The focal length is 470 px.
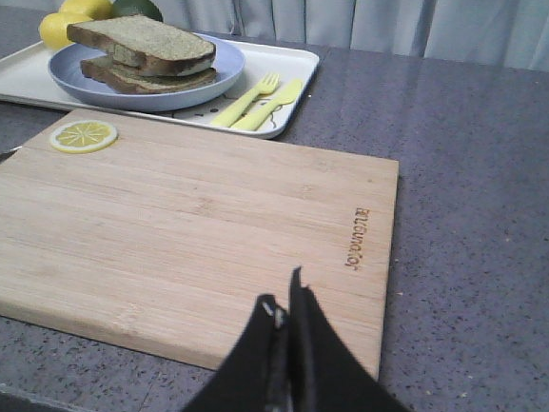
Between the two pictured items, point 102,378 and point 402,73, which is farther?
point 402,73

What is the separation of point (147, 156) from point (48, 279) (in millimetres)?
154

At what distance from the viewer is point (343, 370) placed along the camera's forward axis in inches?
3.09

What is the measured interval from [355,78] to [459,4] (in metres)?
0.194

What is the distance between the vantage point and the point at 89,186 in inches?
14.87

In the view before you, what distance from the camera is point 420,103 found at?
0.578m

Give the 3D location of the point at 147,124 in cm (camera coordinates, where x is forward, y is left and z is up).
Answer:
(46.6, 12.6, 8.1)

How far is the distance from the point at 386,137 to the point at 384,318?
25.3 cm

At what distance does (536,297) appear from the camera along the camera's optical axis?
12.64 inches

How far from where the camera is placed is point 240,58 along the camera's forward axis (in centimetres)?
59.2

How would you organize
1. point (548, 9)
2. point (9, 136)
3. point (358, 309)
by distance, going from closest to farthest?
point (358, 309), point (9, 136), point (548, 9)

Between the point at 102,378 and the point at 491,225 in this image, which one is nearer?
the point at 102,378

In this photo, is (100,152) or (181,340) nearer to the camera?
(181,340)

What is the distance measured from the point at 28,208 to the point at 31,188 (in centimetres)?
2.6

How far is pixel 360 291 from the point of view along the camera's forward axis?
29.6cm

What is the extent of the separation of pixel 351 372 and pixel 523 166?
0.456m

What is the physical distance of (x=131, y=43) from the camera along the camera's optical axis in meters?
0.516

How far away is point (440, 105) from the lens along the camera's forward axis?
578 millimetres

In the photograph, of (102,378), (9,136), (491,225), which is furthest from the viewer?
(9,136)

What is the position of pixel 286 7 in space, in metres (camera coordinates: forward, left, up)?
(0.730, -0.019, 0.310)

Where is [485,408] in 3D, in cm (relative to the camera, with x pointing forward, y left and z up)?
(25.4, -11.3, -10.9)

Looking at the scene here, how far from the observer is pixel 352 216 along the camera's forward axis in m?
0.358

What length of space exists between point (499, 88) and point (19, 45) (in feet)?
2.220
